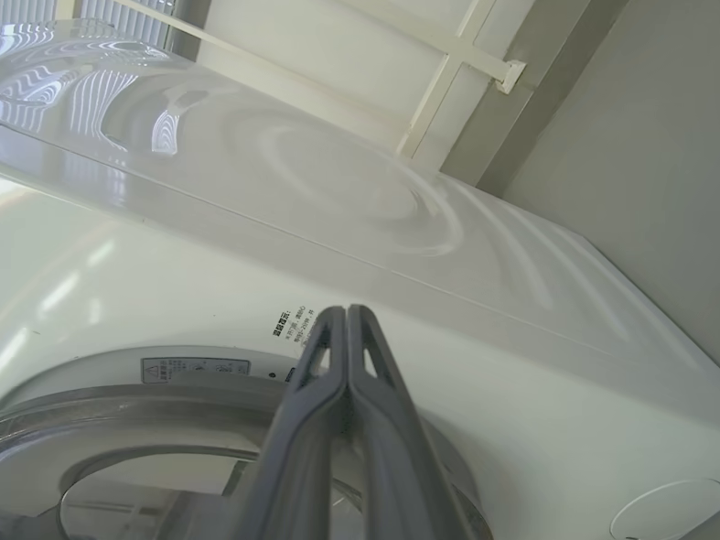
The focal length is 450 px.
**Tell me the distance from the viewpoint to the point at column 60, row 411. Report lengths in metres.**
0.260 meters

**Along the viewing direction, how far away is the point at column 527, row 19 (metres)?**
0.936 meters

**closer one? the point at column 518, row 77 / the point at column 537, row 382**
The point at column 537, row 382

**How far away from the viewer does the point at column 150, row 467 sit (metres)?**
0.339 meters

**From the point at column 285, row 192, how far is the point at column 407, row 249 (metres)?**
0.106 meters

